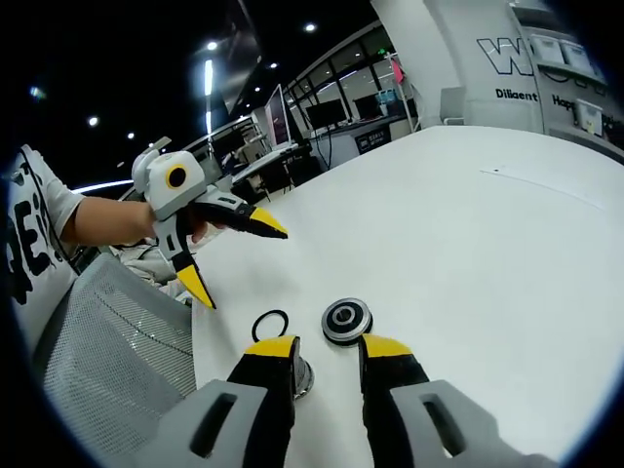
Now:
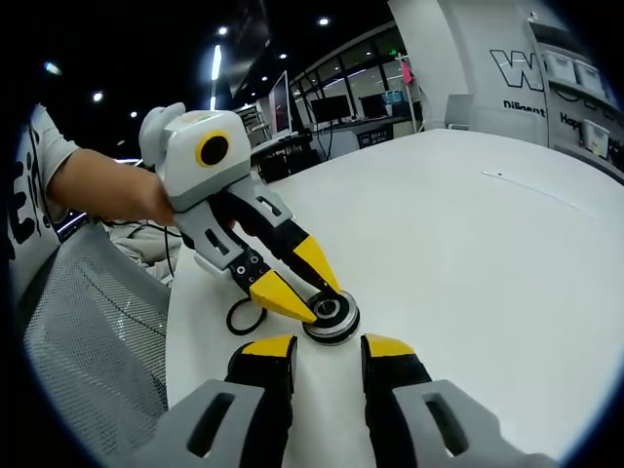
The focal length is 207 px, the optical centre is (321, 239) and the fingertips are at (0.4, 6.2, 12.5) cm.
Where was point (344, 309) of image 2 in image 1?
[359, 315]
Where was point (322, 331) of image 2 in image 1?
[339, 336]
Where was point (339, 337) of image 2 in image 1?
[354, 341]
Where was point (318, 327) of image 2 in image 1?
[336, 332]
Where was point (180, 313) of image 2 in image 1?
[205, 328]
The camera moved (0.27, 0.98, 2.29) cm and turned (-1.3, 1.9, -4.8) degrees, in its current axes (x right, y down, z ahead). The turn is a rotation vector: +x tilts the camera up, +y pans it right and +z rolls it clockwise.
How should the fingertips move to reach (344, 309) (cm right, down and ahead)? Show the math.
Same point in image 1: (359, 315)
Lens distortion: small
With the camera's turn undone = (359, 315) rotated by (1.3, -1.9, 4.8) degrees = (345, 312)
Parallax in y = 312 - 309 = 3 px, too small to triangulate
Depth ~ 14.0 cm
Right of the camera ~ 1.7 cm
Down from the camera ~ 5.0 cm
Offset = (right, down, depth) - fingertips = (1.7, 5.0, 14.0) - (0.4, 6.2, 12.5) = (1.3, -1.2, 1.5) cm
If I closed now, would that point be between the fingertips? maybe
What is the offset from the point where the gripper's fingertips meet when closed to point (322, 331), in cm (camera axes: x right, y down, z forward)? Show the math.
Same point in image 1: (339, 336)
Lens distortion: small
With the camera's turn undone = (339, 336) rotated by (1.3, -1.9, 4.8) degrees = (324, 331)
Parallax in x = 324 - 322 = 2 px, too small to triangulate
Depth ~ 13.2 cm
Right of the camera ~ 0.1 cm
Down from the camera ~ 6.4 cm
Offset = (right, down, depth) - fingertips = (0.1, 6.4, 13.2) - (0.4, 6.2, 12.5) = (-0.3, 0.2, 0.7) cm
If I closed now, would that point be between the fingertips? maybe
